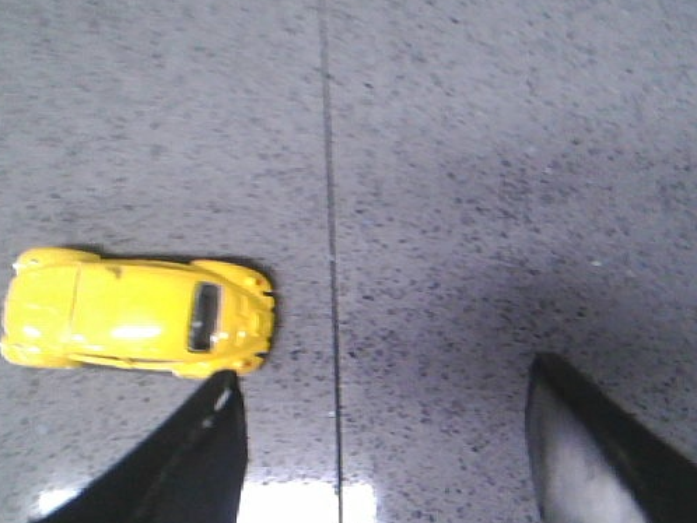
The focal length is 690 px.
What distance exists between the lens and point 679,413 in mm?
277

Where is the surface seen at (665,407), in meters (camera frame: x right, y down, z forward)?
(0.128, 0.059, 0.277)

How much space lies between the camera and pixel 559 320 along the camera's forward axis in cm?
28.5

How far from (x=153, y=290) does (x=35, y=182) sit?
9.1 cm

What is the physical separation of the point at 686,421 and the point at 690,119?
0.421 feet

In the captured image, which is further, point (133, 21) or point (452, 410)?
point (133, 21)

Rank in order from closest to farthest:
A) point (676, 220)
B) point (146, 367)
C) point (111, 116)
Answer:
1. point (146, 367)
2. point (676, 220)
3. point (111, 116)

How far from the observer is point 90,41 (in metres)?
0.318

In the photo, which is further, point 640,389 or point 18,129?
point 18,129

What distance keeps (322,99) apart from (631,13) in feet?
0.478

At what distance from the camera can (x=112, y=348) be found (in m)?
0.261

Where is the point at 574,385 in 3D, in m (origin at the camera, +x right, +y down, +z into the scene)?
(0.033, 0.018, 0.100)

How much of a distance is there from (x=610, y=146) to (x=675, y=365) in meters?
0.096

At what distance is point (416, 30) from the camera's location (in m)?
0.309

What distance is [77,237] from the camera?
306 mm

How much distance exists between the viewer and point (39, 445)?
0.293 m

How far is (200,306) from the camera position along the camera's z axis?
0.266 m

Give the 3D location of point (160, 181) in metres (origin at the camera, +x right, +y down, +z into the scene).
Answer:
(-0.083, -0.036, 0.307)

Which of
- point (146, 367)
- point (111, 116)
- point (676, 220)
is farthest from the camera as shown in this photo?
point (111, 116)

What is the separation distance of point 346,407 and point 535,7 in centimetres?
19.6

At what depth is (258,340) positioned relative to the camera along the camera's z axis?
0.278m

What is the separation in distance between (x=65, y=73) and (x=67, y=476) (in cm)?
17.4
